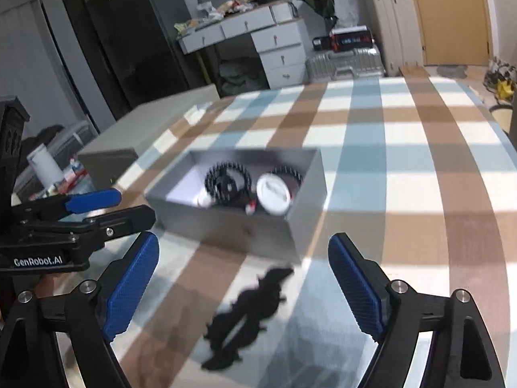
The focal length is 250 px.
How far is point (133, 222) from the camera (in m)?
0.152
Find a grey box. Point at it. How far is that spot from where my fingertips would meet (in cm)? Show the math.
Where the fingertips would meet: pixel (247, 235), depth ≈ 12.9 cm
Grey box: pixel (283, 239), depth ≈ 19.1 cm
Ahead = object depth - fingertip depth = 19.1 - 12.9 = 6.2 cm
Right of the fingertips ≈ 3.0 cm
Down from the fingertips ≈ 2.1 cm
Total distance = √(ahead² + right² + down²) = √(6.2² + 3.0² + 2.1²) = 7.2 cm
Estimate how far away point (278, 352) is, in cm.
14.6
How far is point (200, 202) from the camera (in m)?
0.333
